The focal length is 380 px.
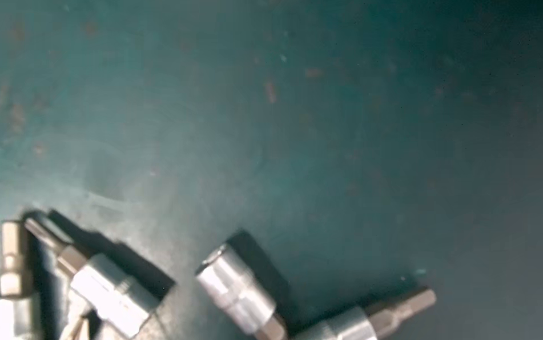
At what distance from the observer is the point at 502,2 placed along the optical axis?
10.2 centimetres

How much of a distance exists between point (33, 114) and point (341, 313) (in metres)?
0.089

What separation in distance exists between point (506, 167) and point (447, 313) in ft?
0.121

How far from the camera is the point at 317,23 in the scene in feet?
0.323

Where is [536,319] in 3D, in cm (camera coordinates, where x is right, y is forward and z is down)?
(6.8, 10.1, 3.6)

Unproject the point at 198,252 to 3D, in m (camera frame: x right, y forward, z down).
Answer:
(-0.019, 0.095, 0.020)

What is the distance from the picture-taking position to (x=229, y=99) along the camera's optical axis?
0.316 ft

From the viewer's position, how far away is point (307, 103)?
9.8 centimetres

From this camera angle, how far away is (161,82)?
3.75 inches

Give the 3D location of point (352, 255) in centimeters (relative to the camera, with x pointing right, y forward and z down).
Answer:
(2.0, 9.8, 2.1)

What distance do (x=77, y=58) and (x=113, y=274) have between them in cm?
5.0

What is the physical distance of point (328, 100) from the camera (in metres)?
0.098

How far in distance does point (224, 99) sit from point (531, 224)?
0.269 feet

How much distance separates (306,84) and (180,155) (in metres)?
0.035

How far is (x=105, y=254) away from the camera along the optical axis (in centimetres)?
9.3

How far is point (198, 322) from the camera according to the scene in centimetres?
9.5

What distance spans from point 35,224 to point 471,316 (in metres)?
0.112

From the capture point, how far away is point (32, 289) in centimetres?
8.8
